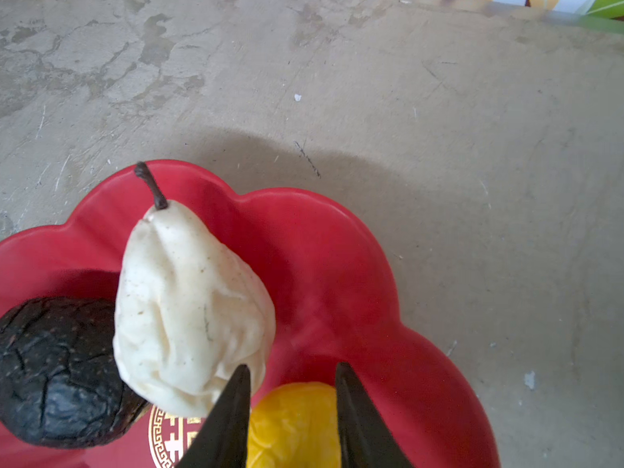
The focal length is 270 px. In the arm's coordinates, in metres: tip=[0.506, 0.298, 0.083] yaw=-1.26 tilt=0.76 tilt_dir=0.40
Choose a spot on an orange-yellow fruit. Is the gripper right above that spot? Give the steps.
Orange-yellow fruit: at (292, 429)
Spot straight below the gripper: (297, 353)
Gap right in the image ≈ 0.001 m
Gap up in the image ≈ -0.021 m
Image right, in the arm's axes = (cos(yaw), sin(yaw)) = (cos(-1.26), sin(-1.26)) = (0.306, -0.952)
Image up, in the arm's axes = (-sin(yaw), cos(yaw)) = (0.952, 0.306)
Move = gap right · image right + gap up · image up = 0.001 · (0.306, -0.952) + (-0.021) · (0.952, 0.306) = (-0.020, -0.007) m
Goal = tip + move = (0.506, 0.298) + (-0.020, -0.007) = (0.486, 0.291) m
Distance to move = √((-0.020)² + (-0.007)²) = 0.021 m
Lined up (within 0.02 m)? 0.021 ≥ 0.02, so no
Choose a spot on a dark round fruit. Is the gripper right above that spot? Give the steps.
Dark round fruit: at (65, 402)
Spot straight below the gripper: (297, 353)
Gap right in the image ≈ -0.092 m
Gap up in the image ≈ -0.010 m
Image right, in the arm's axes = (cos(yaw), sin(yaw)) = (cos(-1.26), sin(-1.26)) = (0.306, -0.952)
Image up, in the arm's axes = (-sin(yaw), cos(yaw)) = (0.952, 0.306)
Move = gap right · image right + gap up · image up = -0.092 · (0.306, -0.952) + (-0.010) · (0.952, 0.306) = (-0.038, 0.085) m
Goal = tip + move = (0.506, 0.298) + (-0.038, 0.085) = (0.468, 0.383) m
Distance to move = √((-0.038)² + 0.085²) = 0.093 m
Lined up (within 0.02 m)? 0.093 ≥ 0.02, so no
